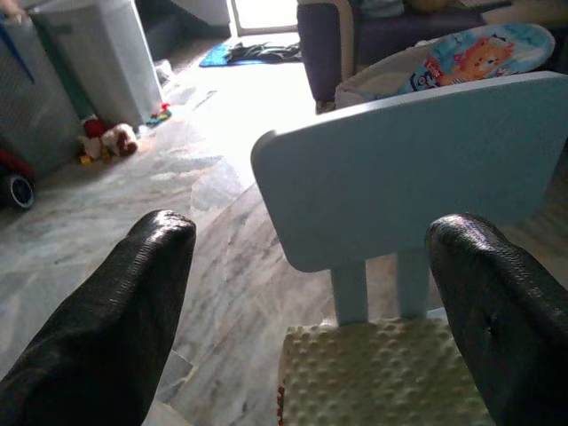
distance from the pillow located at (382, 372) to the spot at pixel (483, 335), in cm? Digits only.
42.4
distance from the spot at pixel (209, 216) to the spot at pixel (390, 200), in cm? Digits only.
85.3
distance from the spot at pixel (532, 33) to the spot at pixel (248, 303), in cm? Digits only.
116.0
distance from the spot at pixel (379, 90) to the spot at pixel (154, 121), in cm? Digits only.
101.2
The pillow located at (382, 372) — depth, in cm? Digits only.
45.3
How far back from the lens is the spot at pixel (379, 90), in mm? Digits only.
1271
